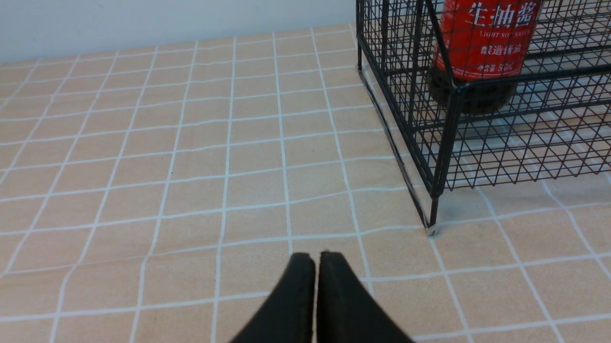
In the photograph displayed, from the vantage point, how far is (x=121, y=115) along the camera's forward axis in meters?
0.43

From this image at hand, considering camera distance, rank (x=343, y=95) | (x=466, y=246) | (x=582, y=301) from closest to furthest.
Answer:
(x=582, y=301)
(x=466, y=246)
(x=343, y=95)

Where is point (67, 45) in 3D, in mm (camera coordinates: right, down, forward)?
(-298, -164, 536)

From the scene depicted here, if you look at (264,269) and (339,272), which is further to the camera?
(264,269)

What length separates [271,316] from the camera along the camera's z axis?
0.08m

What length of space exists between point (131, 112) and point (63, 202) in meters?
0.12

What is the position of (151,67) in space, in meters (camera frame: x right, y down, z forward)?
(-0.180, -0.126, 0.499)

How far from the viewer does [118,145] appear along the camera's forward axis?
0.39 m

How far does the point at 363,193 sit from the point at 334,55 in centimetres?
22.7

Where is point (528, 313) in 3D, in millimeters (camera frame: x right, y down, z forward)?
(127, 79, 248)

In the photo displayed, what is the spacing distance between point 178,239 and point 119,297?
0.05 meters

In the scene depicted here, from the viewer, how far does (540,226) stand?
29.4 centimetres

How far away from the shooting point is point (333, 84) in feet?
1.48

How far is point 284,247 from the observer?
29.6 cm

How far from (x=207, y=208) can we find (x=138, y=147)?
110mm

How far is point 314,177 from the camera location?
346 mm

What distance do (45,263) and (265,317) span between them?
0.28 m

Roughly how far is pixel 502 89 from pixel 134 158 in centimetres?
30.1

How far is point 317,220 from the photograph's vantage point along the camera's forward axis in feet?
1.02

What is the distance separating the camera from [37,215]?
0.33 meters

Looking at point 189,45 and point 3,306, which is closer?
point 3,306

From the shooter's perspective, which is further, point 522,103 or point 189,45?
point 189,45

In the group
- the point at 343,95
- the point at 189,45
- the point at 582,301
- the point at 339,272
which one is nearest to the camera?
the point at 339,272
